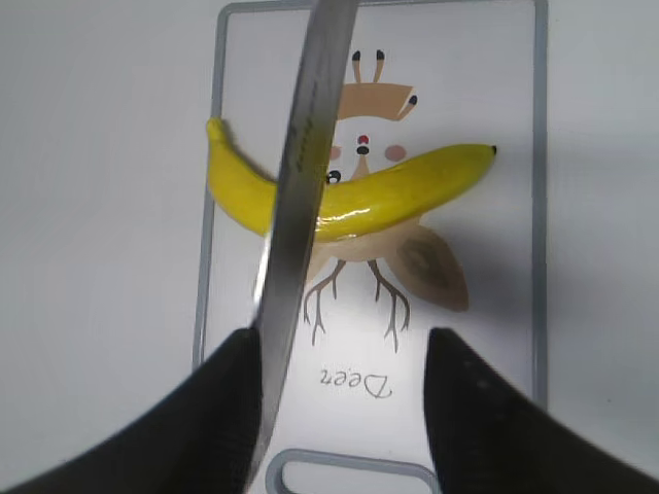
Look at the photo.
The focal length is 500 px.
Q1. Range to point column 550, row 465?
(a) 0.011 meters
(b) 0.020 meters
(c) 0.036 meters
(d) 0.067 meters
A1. d

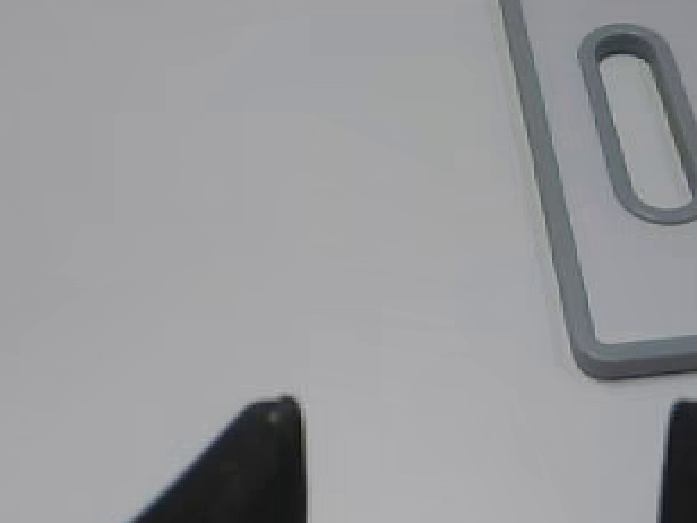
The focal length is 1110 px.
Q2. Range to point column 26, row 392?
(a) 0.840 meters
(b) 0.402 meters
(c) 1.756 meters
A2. b

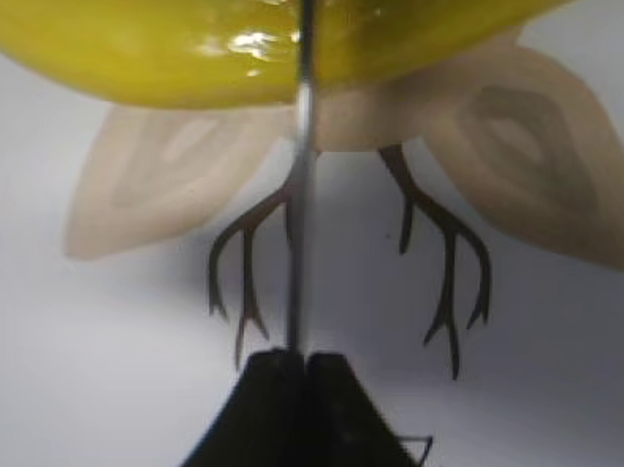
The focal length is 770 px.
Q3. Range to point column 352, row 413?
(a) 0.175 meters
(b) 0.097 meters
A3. b

